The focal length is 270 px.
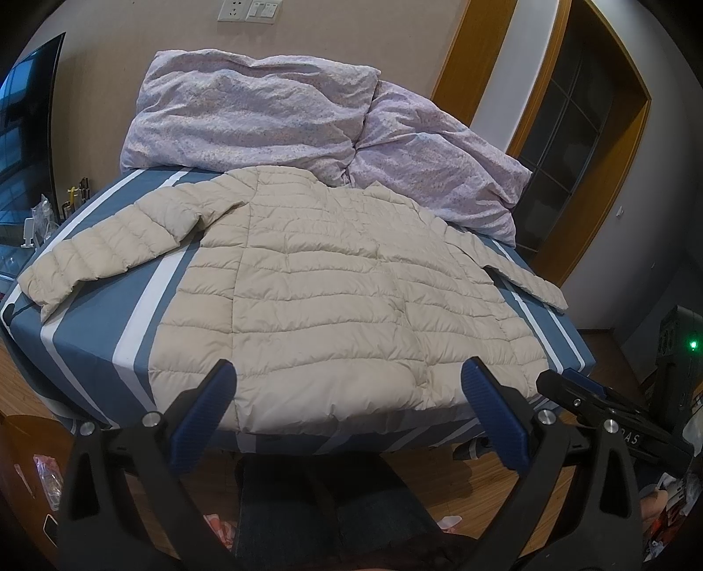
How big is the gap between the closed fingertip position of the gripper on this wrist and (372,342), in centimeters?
13.9

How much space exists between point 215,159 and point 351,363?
1.875 feet

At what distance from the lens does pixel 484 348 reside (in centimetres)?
33.3

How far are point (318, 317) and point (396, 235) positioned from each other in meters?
0.288

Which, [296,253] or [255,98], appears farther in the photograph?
[255,98]

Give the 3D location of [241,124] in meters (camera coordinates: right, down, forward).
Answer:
(-0.260, -0.389, 0.524)

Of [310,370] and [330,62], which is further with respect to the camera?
[330,62]

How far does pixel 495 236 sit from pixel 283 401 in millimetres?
824

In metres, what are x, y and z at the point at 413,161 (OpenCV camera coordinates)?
(0.164, -0.328, 0.636)

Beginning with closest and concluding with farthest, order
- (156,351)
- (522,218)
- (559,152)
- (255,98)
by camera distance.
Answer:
(156,351), (255,98), (559,152), (522,218)

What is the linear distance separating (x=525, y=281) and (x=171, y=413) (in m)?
0.708

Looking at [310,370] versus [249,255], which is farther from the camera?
[249,255]

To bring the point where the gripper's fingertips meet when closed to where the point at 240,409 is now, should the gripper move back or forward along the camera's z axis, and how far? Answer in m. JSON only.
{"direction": "forward", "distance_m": 0.068}

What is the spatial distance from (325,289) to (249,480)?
14.49 inches

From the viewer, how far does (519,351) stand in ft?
1.165

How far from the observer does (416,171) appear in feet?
2.125

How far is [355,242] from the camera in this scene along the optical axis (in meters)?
0.412

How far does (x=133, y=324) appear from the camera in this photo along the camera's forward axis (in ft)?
0.720

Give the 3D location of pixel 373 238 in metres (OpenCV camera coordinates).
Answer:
(0.040, -0.085, 0.457)

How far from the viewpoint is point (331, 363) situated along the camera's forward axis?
0.238 meters

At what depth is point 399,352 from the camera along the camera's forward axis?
26.8 centimetres

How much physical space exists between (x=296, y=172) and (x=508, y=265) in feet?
1.859

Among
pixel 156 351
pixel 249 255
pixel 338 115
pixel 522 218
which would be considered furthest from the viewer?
pixel 522 218

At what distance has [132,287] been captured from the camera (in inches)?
9.94

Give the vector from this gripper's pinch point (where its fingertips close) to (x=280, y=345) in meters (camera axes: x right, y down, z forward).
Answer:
(-0.066, 0.020, 0.118)

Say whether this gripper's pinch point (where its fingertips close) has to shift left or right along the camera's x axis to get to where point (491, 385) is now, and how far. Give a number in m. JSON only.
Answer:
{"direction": "right", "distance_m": 0.051}

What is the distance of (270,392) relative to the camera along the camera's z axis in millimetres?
211
